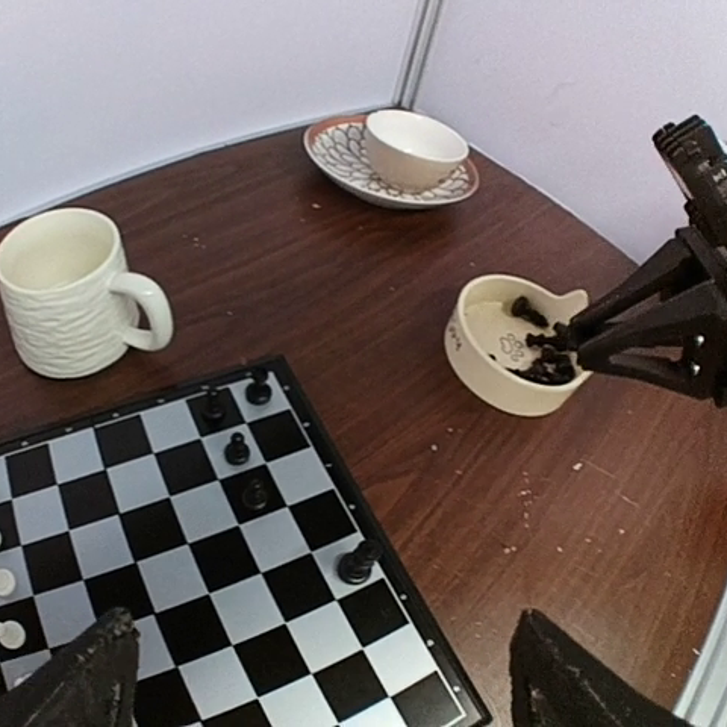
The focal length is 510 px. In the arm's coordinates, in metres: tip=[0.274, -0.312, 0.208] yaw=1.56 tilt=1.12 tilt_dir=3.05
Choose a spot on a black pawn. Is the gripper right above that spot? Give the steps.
Black pawn: at (356, 564)
Spot straight below the gripper: (265, 694)
Gap right in the picture ≈ 0.044 m
Gap up in the picture ≈ 0.072 m
Picture right, in the arm's axes = (cos(yaw), sin(yaw)) = (cos(1.56), sin(1.56)) = (0.011, 1.000)
Picture up, in the arm's axes = (-sin(yaw), cos(yaw)) = (-1.000, 0.011)
Move = gap right × picture right + gap up × picture up = 0.044 × (0.011, 1.000) + 0.072 × (-1.000, 0.011) = (-0.072, 0.045) m
Target = tip + move = (0.274, -0.312) + (-0.072, 0.045) = (0.202, -0.267) m
Length of the move = √((-0.072)² + 0.045²) = 0.085 m
Lined up (within 0.02 m)? 0.085 ≥ 0.02, so no
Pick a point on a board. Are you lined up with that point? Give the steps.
Board: at (117, 508)
Spot straight below the gripper: (265, 694)
Gap right in the picture ≈ -0.094 m
Gap up in the picture ≈ 0.098 m
Picture right, in the arm's axes = (cos(yaw), sin(yaw)) = (cos(1.56), sin(1.56)) = (0.011, 1.000)
Picture up, in the arm's axes = (-sin(yaw), cos(yaw)) = (-1.000, 0.011)
Move = gap right × picture right + gap up × picture up = -0.094 × (0.011, 1.000) + 0.098 × (-1.000, 0.011) = (-0.099, -0.093) m
Target = tip + move = (0.274, -0.312) + (-0.099, -0.093) = (0.175, -0.405) m
Length of the move = √((-0.099)² + (-0.093)²) = 0.136 m
Lined up (within 0.02 m)? 0.136 ≥ 0.02, so no
